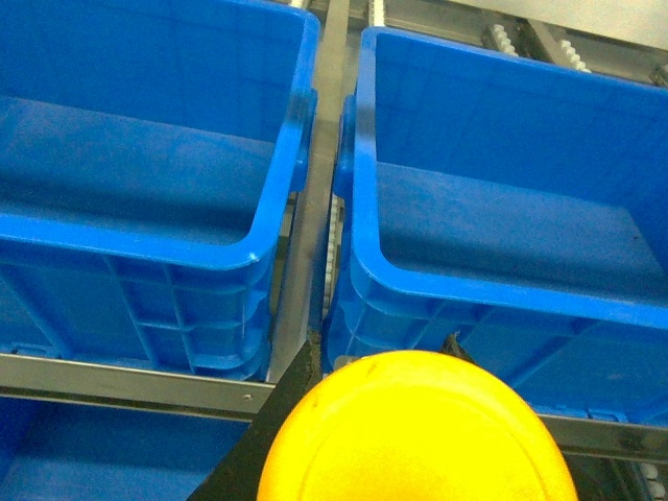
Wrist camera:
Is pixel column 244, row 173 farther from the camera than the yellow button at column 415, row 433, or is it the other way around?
Pixel column 244, row 173

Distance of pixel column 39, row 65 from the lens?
About 17.7 inches

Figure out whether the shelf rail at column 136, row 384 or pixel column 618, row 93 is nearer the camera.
The shelf rail at column 136, row 384

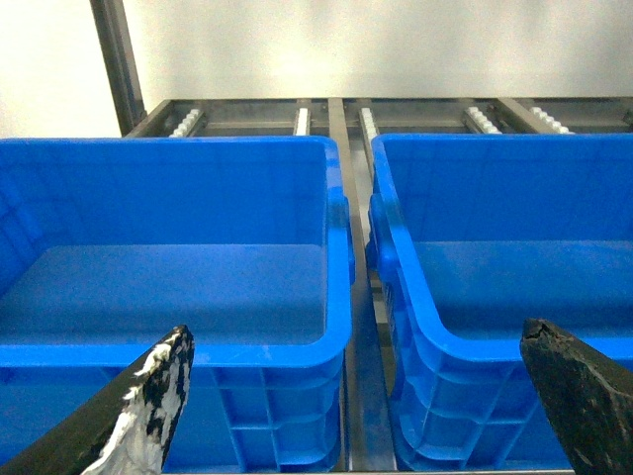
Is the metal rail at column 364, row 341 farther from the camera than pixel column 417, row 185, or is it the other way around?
Pixel column 417, row 185

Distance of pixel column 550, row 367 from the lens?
About 3.6 inches

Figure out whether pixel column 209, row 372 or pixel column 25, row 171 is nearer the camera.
Pixel column 209, row 372

